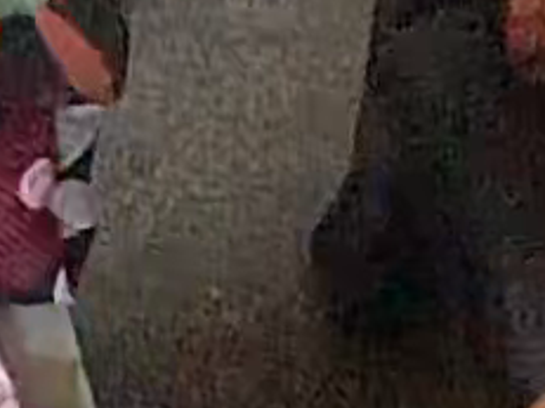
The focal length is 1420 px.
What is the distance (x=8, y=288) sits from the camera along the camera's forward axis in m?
0.468

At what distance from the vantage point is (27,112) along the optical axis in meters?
0.469

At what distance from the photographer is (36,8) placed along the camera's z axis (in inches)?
17.78

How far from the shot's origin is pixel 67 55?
469 millimetres

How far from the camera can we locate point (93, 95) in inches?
18.86
